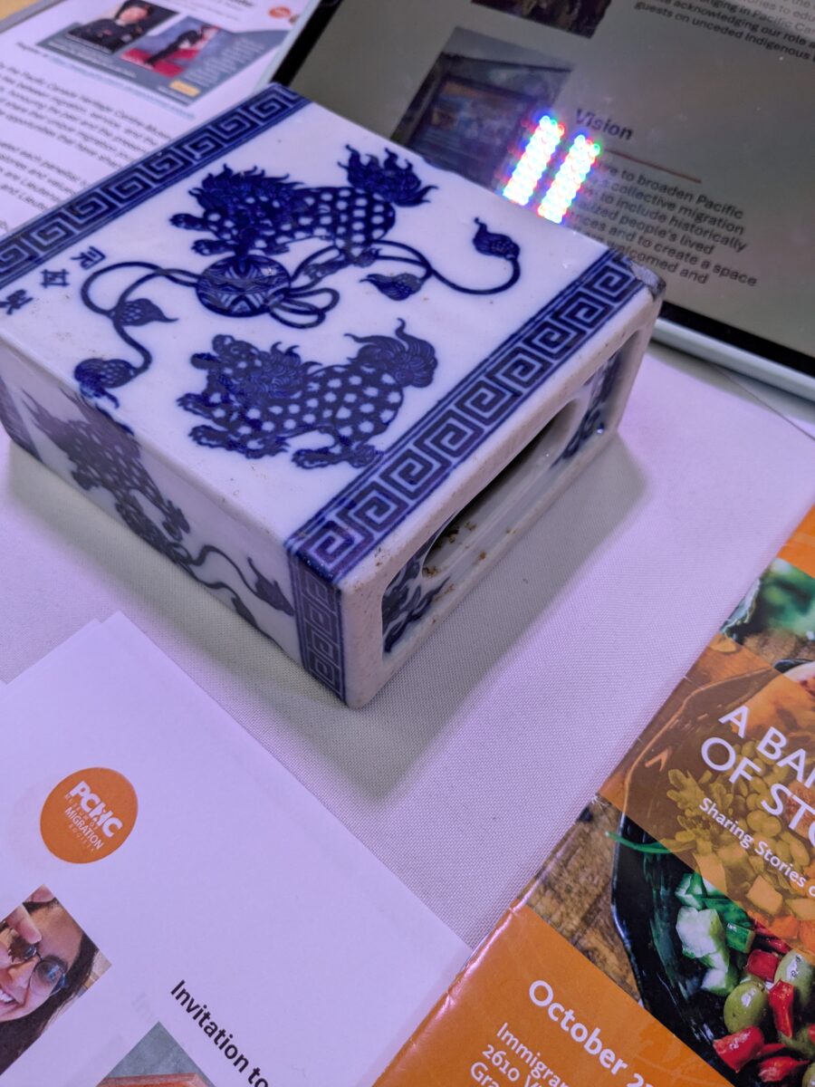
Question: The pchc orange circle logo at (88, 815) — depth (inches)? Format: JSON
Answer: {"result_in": 11.9}

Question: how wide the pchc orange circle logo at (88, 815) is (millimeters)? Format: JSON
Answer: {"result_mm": 22}

